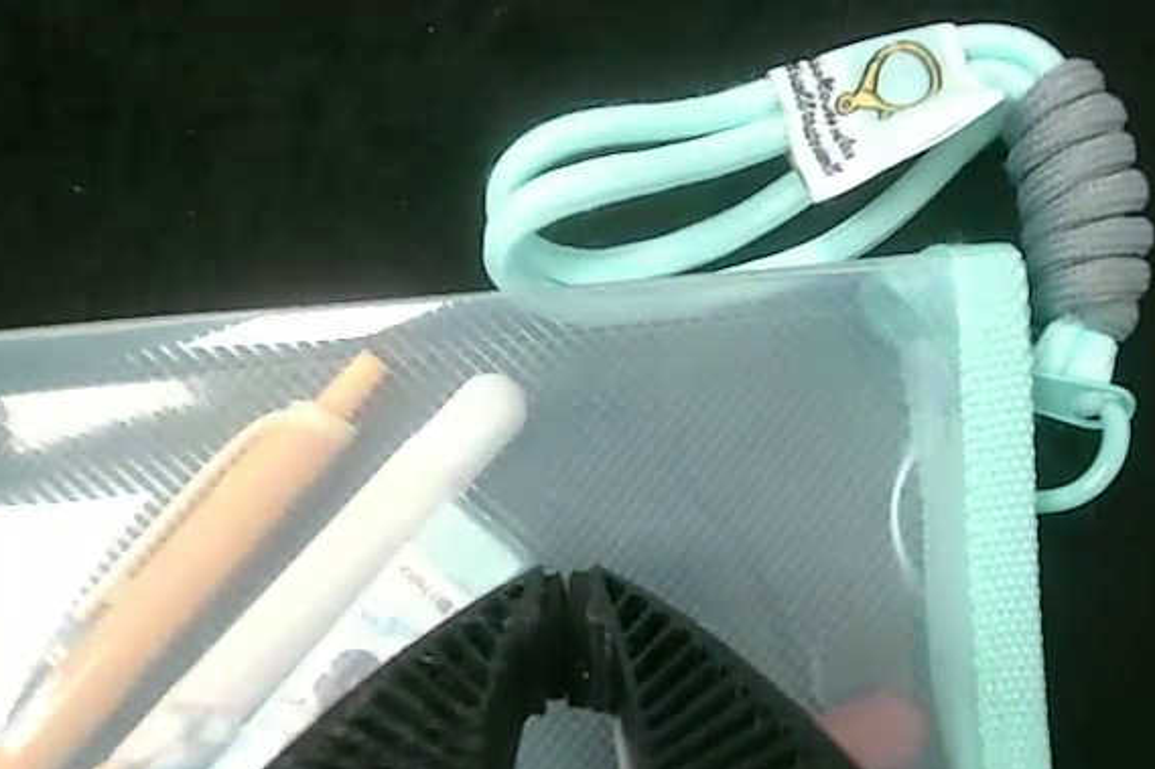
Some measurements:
Setting something down next to the orange pen at column 171, row 589 but not between the orange pen at column 171, row 589 and the pouch, which side of the orange pen at column 171, row 589 should it go, right or left?
=> left
To make the white pen at column 333, row 569 bump the grey wrapped binding by a sideways shove, should the shove go leftward or rightward, as the camera sees it?
=> rightward
If the pouch is going to bump into the orange pen at column 171, row 589 by moving sideways, it has to move which way in the picture, right or left?
=> left
Which should a helper touch first if told to work through the objects from right to left in this photo, the white pen at column 333, row 569 or the grey wrapped binding?
=> the grey wrapped binding
